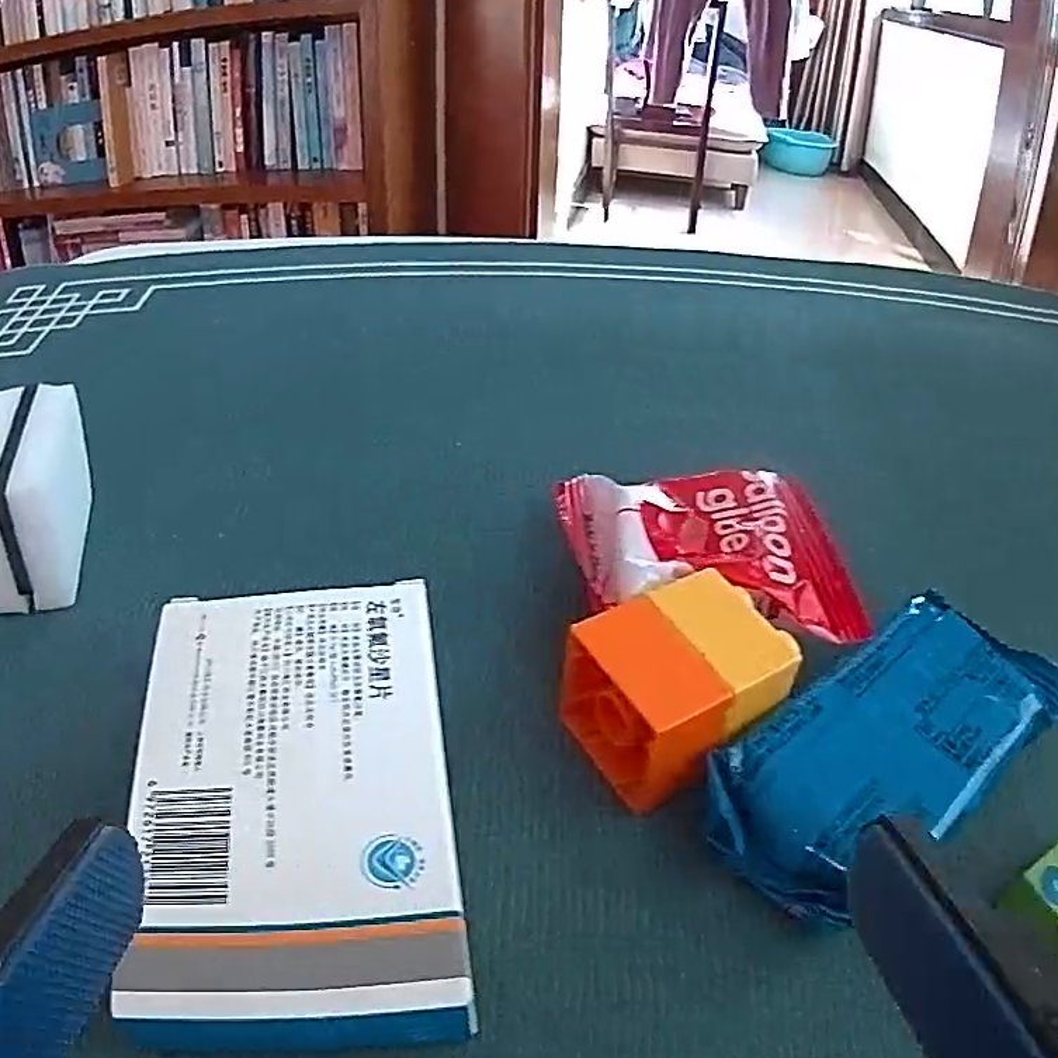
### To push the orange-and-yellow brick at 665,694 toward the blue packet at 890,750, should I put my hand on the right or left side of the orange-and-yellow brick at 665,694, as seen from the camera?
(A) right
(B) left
(B) left

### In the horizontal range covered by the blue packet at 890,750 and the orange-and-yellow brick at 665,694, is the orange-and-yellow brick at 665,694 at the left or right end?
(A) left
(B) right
(A) left

